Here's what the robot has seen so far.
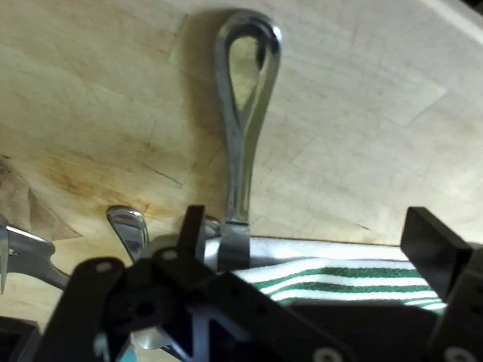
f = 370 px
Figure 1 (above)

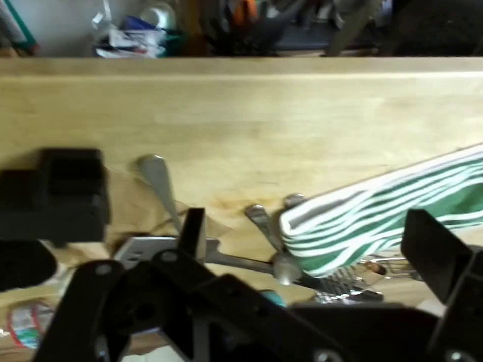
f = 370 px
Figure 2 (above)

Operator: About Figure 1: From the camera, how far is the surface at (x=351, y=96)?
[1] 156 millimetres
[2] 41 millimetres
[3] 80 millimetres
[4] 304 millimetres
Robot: [1] 156 millimetres
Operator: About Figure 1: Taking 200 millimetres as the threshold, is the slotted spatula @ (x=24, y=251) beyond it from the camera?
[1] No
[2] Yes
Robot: [2] Yes
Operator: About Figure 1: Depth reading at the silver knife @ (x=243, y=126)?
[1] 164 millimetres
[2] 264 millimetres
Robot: [1] 164 millimetres
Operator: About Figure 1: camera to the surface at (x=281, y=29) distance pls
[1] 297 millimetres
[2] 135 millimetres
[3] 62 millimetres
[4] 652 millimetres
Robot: [2] 135 millimetres
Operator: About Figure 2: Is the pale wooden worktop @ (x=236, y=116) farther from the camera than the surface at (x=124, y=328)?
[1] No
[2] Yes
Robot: [2] Yes
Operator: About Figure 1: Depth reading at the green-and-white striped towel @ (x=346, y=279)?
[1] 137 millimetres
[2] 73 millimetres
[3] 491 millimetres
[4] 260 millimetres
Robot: [4] 260 millimetres
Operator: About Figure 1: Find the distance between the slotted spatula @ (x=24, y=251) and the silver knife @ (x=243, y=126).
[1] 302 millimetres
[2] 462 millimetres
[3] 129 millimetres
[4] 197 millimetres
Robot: [4] 197 millimetres
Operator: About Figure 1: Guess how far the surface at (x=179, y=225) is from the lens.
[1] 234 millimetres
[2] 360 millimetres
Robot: [1] 234 millimetres
